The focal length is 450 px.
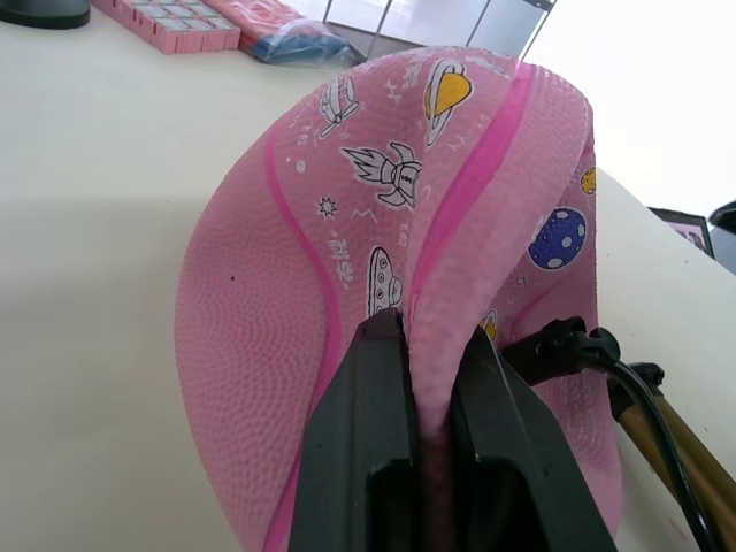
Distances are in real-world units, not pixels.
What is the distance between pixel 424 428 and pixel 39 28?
0.41 meters

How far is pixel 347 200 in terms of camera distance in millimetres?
120

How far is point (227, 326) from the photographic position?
12.6cm

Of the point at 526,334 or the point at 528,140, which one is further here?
the point at 526,334

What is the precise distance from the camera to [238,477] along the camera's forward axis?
10.7 centimetres

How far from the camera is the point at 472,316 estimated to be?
65mm

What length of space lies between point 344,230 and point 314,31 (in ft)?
1.50

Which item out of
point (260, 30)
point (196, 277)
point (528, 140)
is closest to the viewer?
point (528, 140)

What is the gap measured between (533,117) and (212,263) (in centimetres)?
9.7

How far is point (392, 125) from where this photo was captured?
0.11 metres

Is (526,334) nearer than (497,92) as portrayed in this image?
No

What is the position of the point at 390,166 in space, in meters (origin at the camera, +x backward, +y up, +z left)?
(-0.114, 0.028, -0.005)

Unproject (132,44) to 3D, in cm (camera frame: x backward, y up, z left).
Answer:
(-36.4, 18.8, 19.2)

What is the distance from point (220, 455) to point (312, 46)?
492mm

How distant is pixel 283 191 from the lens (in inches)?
4.95

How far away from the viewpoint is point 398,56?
111 millimetres

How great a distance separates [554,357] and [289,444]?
8.9 centimetres

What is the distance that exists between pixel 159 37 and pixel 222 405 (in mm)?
375

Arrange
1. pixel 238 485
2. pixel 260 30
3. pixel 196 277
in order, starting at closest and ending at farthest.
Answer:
pixel 238 485 < pixel 196 277 < pixel 260 30

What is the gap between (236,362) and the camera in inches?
4.74

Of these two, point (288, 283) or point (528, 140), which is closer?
point (528, 140)

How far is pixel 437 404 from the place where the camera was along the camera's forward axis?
0.06m

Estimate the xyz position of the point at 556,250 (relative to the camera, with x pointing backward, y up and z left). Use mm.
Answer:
(-152, 9, -62)
